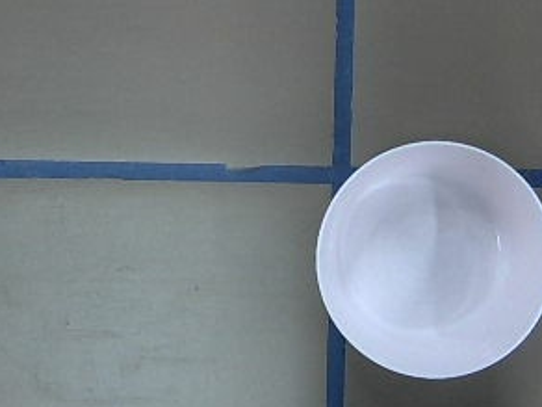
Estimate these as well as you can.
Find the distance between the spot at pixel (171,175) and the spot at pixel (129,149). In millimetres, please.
28

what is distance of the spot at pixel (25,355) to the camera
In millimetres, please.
498

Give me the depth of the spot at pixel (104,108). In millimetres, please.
485

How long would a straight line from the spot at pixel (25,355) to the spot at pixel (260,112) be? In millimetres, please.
193

